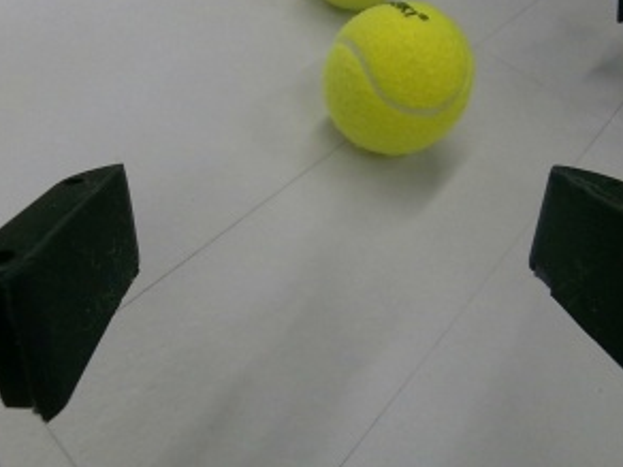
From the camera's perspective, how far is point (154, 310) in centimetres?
16.9

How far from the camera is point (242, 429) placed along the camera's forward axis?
14.9cm

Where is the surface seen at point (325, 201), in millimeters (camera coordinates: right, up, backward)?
(6, 14, -208)

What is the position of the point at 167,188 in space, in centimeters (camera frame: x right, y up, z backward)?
(-6.3, 2.0, -20.1)

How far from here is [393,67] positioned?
0.180 meters

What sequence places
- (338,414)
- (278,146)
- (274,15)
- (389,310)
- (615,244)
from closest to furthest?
(615,244) → (338,414) → (389,310) → (278,146) → (274,15)

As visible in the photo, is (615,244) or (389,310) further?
(389,310)

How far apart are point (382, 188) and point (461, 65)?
63 mm

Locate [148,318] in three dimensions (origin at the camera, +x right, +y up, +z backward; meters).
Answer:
(-0.059, -0.031, -0.167)

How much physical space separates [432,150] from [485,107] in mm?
54

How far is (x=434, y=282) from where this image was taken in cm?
19.2

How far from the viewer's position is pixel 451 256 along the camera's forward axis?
0.657ft

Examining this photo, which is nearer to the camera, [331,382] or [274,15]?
[331,382]

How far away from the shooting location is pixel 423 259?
0.198m

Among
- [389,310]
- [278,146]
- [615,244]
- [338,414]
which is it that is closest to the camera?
[615,244]

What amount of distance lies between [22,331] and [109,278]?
2.3 centimetres

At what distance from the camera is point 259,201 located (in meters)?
0.203

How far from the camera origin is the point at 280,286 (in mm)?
181

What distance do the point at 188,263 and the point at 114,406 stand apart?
0.188ft

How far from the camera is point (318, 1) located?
303 mm

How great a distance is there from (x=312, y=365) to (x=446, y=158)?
0.424 ft

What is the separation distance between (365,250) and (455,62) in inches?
3.29

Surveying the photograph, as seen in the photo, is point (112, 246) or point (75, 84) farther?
point (75, 84)
